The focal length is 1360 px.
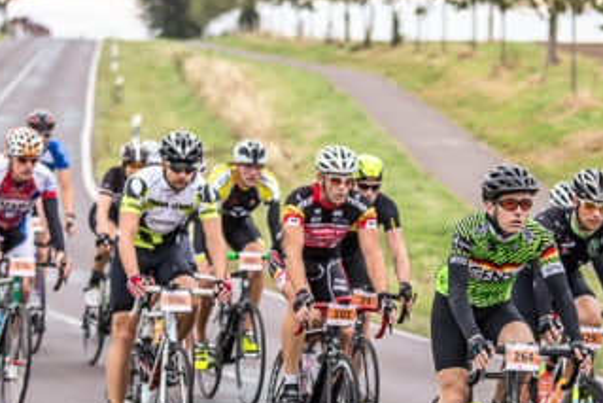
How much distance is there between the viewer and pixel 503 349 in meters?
7.81

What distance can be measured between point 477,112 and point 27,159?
4287 cm

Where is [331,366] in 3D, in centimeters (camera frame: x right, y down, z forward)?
(21, 116, 957)

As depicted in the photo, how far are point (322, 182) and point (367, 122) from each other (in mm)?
37140

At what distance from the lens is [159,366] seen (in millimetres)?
9907

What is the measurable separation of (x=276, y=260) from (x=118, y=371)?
5.48 ft

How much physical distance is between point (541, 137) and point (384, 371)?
30.0 meters

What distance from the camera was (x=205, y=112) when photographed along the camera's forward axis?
5140 cm

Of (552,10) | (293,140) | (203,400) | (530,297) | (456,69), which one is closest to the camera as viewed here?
(530,297)

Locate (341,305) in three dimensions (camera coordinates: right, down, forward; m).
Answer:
(0.28, 0.73, 9.50)

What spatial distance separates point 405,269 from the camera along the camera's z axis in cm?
1049

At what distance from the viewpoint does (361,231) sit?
10217 millimetres

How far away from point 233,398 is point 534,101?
39.9 m

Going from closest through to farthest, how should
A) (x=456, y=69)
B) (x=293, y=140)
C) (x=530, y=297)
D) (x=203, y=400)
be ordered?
(x=530, y=297) < (x=203, y=400) < (x=293, y=140) < (x=456, y=69)

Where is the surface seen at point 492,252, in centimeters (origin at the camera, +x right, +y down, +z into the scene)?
(112, 30, 797)

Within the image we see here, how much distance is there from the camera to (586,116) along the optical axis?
149ft

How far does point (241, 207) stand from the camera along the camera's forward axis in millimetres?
12815

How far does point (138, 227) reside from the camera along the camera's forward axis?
10.3m

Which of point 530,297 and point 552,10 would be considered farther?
point 552,10

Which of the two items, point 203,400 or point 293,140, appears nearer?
point 203,400

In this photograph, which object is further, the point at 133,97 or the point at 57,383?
the point at 133,97

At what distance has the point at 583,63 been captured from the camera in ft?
211

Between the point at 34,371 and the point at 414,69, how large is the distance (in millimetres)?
60602
